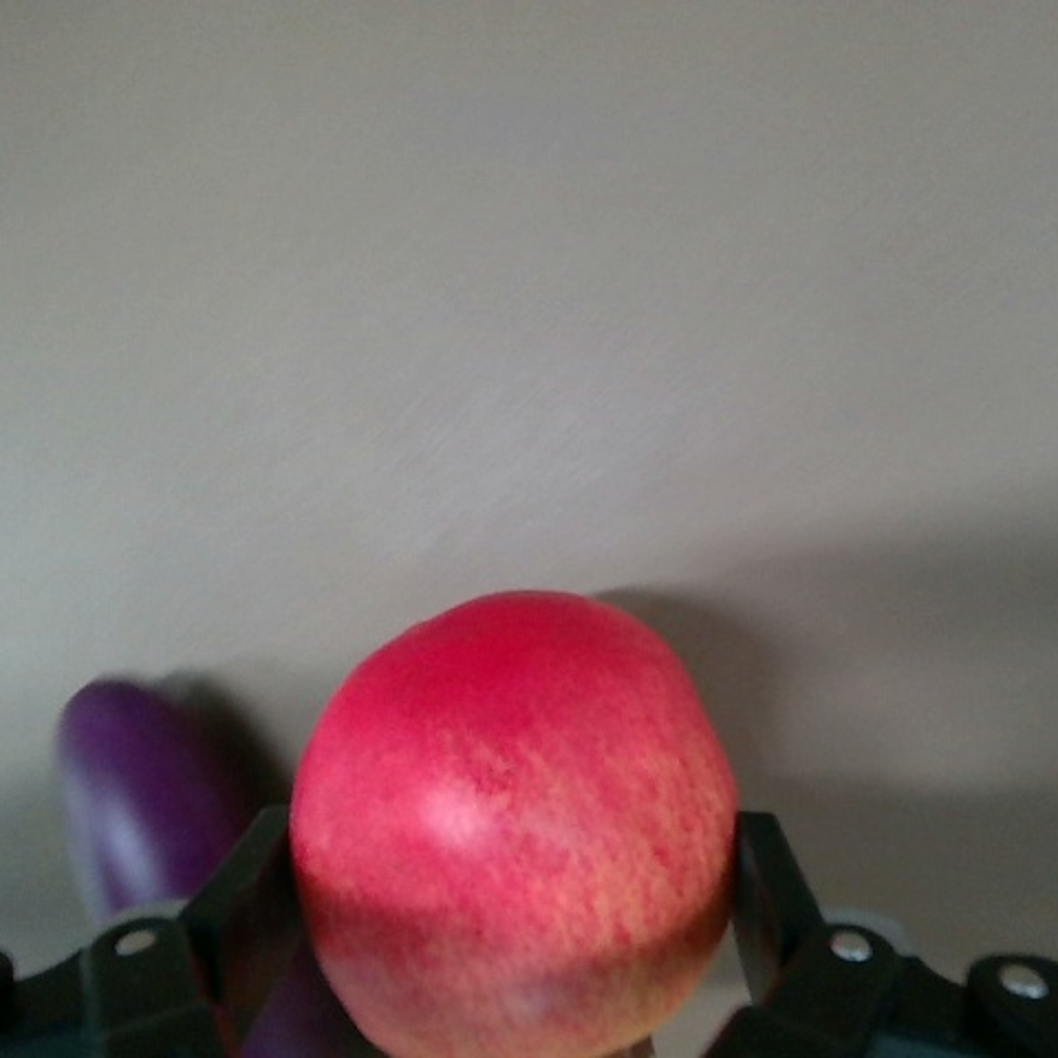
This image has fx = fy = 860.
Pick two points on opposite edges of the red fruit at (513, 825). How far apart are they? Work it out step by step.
True size ≈ 6.9 cm
Edge pixels: (292, 825), (732, 825)
Size in pixels = 732 - 292 = 440 px
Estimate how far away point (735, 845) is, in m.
0.141
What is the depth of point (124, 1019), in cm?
9.6
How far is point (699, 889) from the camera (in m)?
0.127
